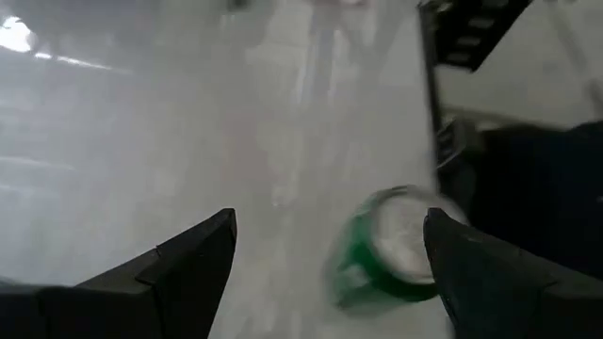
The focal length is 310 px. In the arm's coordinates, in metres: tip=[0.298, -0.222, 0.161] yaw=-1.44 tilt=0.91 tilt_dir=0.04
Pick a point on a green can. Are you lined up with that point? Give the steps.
Green can: at (391, 254)
Where the gripper would land, going straight down: (292, 302)
Offset right in the image: about 0.040 m
Offset up in the image: about 0.004 m
Image right, in the arm's axes = (cos(yaw), sin(yaw)) = (cos(-1.44), sin(-1.44)) = (0.130, -0.991)
Image up, in the arm's axes = (-sin(yaw), cos(yaw)) = (0.991, 0.130)
Move = offset right * image right + offset up * image up = 0.040 * (0.130, -0.991) + 0.004 * (0.991, 0.130) = (0.009, -0.039) m
New position = tip + move = (0.298, -0.222) + (0.009, -0.039) = (0.307, -0.261) m
Distance to move = sqrt(0.009^2 + (-0.039)^2) = 0.040 m
Lined up (within 0.02 m)? 0.040 >= 0.02, so no
